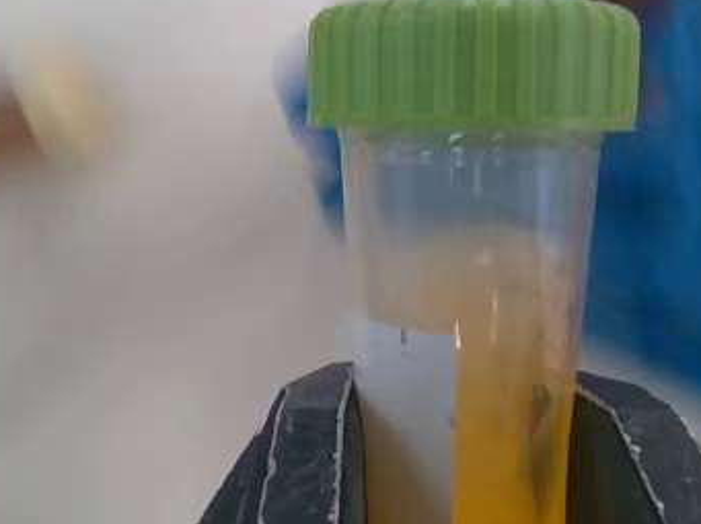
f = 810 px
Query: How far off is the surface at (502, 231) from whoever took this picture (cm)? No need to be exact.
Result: 8
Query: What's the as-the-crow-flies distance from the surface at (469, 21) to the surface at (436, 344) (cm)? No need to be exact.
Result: 3
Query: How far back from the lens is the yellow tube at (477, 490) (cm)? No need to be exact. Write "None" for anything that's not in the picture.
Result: 8
